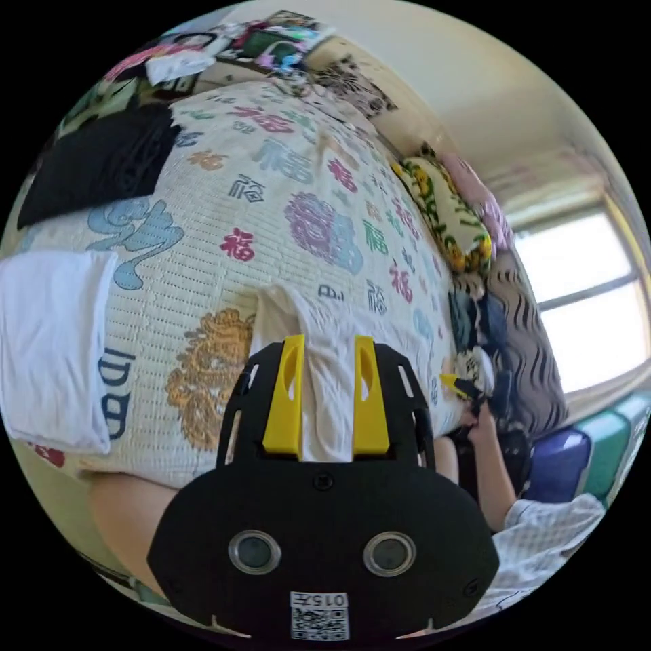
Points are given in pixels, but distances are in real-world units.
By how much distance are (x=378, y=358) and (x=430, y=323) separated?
2.080 feet

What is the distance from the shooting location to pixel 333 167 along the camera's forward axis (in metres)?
0.465

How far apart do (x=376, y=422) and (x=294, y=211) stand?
1.248ft

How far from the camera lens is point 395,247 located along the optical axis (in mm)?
569

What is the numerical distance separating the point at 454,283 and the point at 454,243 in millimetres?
305

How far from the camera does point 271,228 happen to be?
0.284 meters

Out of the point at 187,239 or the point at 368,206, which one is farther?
the point at 368,206

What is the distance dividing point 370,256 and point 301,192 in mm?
227

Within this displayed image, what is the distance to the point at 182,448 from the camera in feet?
0.442

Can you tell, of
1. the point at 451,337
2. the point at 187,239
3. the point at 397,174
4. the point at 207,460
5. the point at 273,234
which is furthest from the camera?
the point at 397,174

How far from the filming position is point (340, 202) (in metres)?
0.437

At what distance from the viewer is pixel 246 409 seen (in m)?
0.072

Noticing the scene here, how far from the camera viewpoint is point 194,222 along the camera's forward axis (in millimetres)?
204

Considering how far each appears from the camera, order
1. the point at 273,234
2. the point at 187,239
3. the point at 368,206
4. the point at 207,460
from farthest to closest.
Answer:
the point at 368,206 > the point at 273,234 > the point at 187,239 > the point at 207,460

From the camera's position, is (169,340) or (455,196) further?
(455,196)

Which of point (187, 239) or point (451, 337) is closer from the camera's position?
point (187, 239)

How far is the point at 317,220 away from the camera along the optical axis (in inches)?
14.09

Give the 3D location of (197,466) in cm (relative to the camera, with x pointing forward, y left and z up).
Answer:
(14.3, 13.7, -14.2)

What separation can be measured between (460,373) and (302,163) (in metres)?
1.008

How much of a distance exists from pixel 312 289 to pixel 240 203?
0.634ft

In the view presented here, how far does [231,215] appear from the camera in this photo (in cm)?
24.1

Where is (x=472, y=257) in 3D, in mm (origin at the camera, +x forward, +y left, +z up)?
(1131, -1108, 571)

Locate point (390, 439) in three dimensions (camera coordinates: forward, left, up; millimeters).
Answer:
(62, -23, -39)
